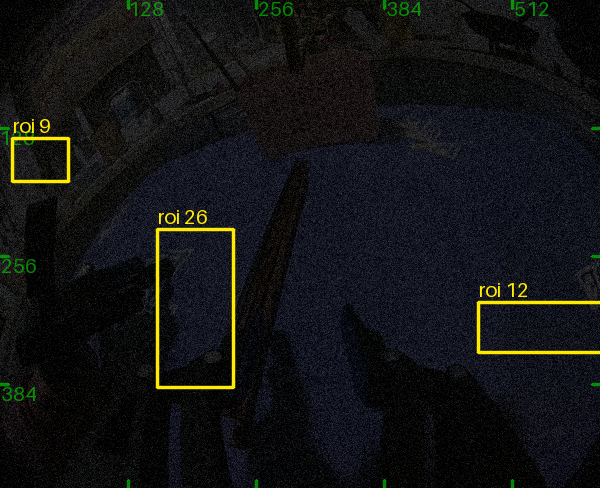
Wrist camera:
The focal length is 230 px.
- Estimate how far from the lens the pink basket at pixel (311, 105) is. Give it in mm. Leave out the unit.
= 223
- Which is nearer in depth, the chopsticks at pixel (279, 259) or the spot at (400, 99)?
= chopsticks at pixel (279, 259)
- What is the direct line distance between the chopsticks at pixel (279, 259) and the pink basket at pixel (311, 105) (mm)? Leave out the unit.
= 186
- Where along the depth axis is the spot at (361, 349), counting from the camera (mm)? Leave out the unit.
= 83
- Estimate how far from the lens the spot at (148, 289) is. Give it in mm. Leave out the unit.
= 200
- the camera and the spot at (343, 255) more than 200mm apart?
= nope
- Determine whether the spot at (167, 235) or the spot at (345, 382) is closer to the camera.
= spot at (345, 382)
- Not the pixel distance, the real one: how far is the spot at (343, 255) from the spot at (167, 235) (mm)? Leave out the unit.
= 216
